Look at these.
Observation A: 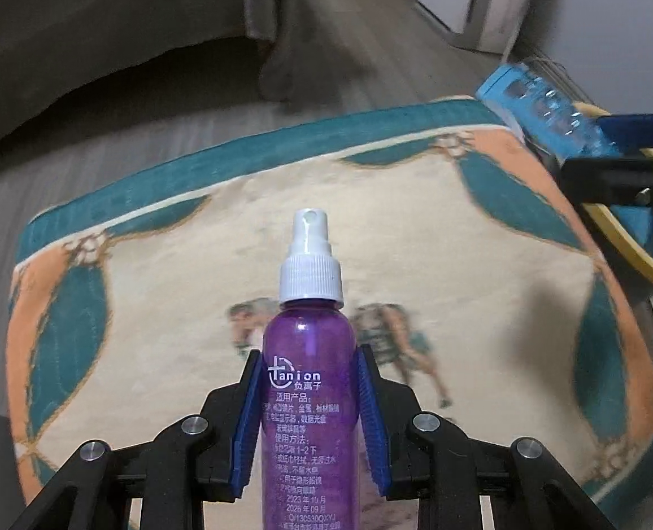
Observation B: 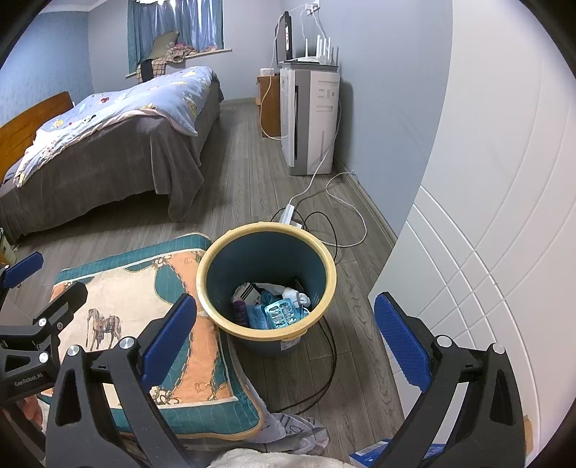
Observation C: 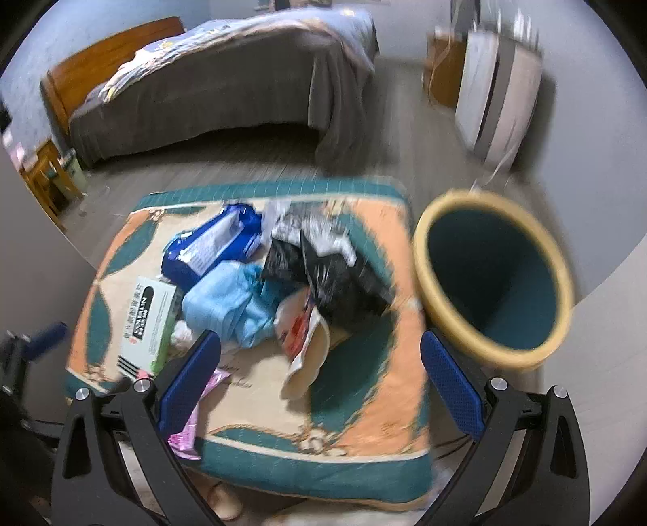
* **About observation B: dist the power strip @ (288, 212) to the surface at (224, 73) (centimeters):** 284
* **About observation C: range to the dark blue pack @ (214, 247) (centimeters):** 26
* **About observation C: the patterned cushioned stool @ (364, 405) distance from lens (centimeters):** 20
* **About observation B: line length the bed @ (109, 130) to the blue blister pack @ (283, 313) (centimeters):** 97
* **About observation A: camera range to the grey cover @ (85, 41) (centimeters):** 48
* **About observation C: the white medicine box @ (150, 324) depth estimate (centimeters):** 23
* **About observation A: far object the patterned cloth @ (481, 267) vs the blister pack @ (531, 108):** patterned cloth
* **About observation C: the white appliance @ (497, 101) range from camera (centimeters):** 60
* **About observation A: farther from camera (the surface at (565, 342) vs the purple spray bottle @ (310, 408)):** surface at (565, 342)
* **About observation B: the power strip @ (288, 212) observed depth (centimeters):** 83
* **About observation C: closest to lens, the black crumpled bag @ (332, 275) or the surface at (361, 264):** black crumpled bag @ (332, 275)
